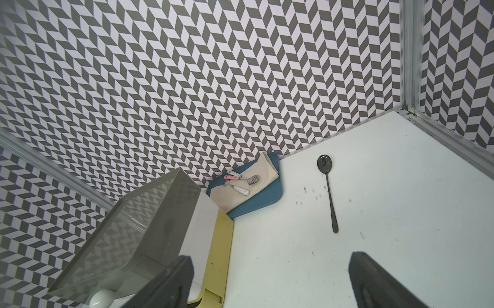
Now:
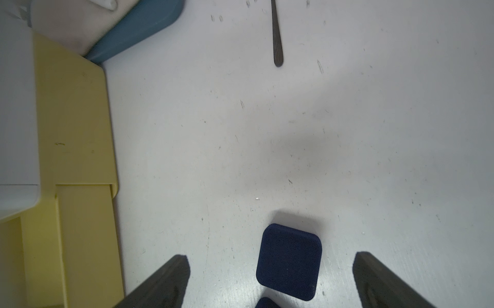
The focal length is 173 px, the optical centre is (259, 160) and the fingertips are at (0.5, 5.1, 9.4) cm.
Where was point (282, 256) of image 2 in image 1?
out of view
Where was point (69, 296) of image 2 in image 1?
out of view
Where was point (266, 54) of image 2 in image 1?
[327, 225]
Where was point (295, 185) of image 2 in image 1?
out of view
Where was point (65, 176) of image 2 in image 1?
[208, 284]
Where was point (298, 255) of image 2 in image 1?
out of view
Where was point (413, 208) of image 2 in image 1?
out of view
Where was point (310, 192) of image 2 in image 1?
out of view
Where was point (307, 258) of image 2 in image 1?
out of view
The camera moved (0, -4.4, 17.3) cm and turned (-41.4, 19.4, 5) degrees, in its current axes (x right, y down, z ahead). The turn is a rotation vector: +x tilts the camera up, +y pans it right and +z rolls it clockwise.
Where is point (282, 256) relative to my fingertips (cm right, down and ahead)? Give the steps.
Match in image 1: out of view, so can't triangulate
Estimated depth ~ 16.7 cm
Right of the camera ~ 2.2 cm
Down from the camera ~ 8.6 cm
Offset = (right, down, depth) - fingertips = (2.2, 8.6, 16.7) - (0.5, 5.1, 9.4) = (1.7, 3.5, 7.3) cm
Between the fingers? no
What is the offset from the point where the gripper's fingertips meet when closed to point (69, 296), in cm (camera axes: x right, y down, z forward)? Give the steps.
Match in image 1: out of view, so can't triangulate
Estimated depth ~ 17.8 cm
Right of the camera ~ -19.7 cm
Down from the camera ~ 13.0 cm
Offset = (right, down, depth) - fingertips = (-19.7, 13.0, 17.8) - (0.5, 5.1, 9.4) = (-20.2, 7.9, 8.4) cm
Between the fingers? no
